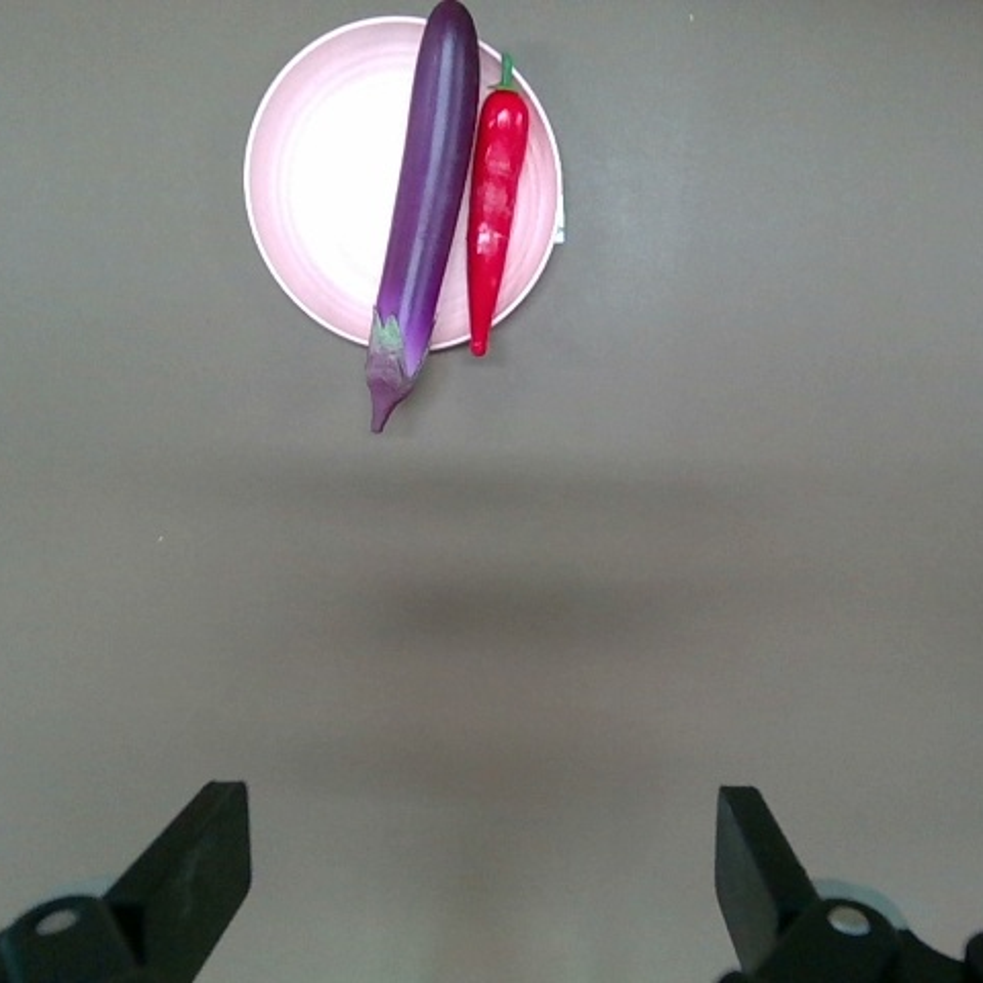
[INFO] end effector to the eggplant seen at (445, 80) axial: 29.8cm.
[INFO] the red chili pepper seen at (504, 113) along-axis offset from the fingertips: 33.4cm.
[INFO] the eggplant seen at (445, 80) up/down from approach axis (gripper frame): 27.0cm up.
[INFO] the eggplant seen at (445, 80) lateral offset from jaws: 4.1cm left.
